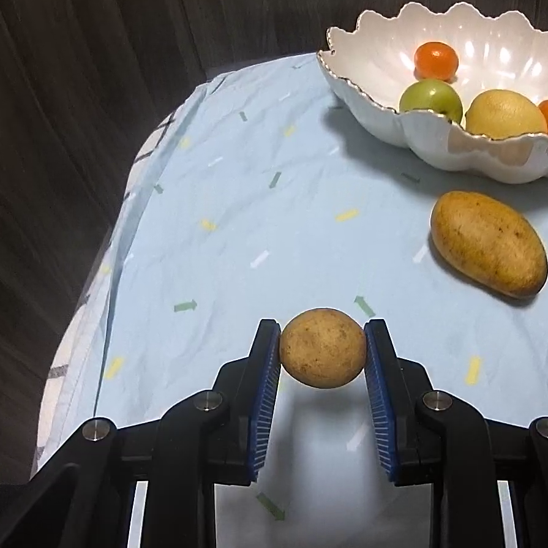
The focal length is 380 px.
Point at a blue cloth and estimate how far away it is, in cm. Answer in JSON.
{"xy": [234, 247], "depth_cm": 23.0}
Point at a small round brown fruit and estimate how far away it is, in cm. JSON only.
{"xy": [322, 349], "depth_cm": 10.4}
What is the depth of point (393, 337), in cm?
18.0
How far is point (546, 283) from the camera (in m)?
0.187
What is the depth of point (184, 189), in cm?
27.2
